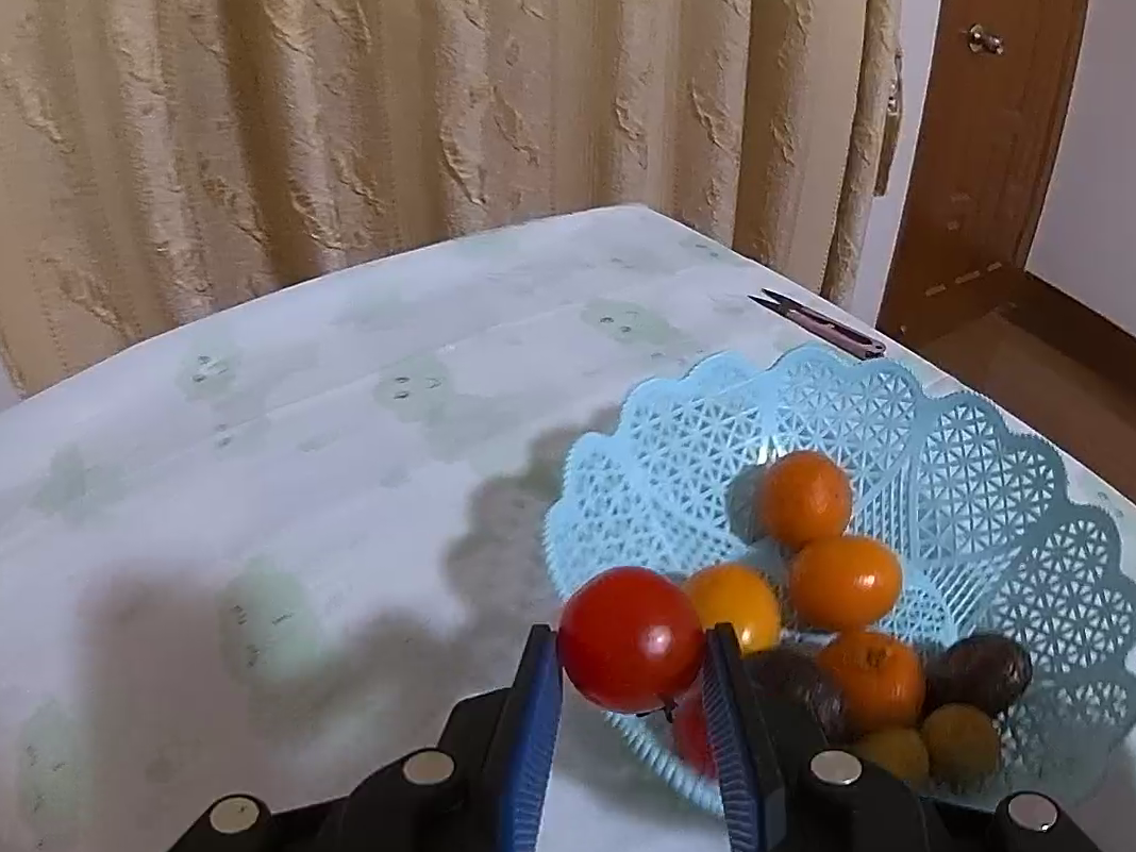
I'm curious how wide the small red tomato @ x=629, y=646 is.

About 2.6 cm.

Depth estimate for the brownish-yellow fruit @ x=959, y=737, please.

The camera is 16.8 cm from the brownish-yellow fruit @ x=959, y=737.

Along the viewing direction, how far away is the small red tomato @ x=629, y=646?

About 11.2 cm from the camera.

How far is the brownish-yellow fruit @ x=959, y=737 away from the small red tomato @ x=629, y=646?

Roughly 12.4 cm.

